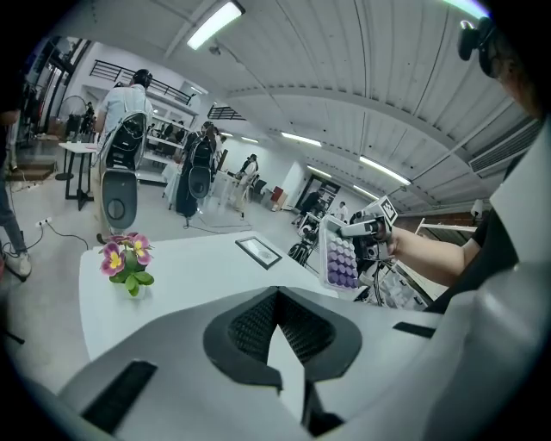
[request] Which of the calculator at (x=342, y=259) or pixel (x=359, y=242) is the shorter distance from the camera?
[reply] calculator at (x=342, y=259)
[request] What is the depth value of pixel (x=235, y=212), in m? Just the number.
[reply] 3.314
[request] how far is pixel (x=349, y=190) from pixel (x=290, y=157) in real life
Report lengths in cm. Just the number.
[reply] 250.1
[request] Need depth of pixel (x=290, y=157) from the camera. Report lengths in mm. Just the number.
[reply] 4520
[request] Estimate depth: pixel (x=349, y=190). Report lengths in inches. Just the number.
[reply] 171.3
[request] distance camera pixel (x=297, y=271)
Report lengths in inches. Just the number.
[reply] 24.4
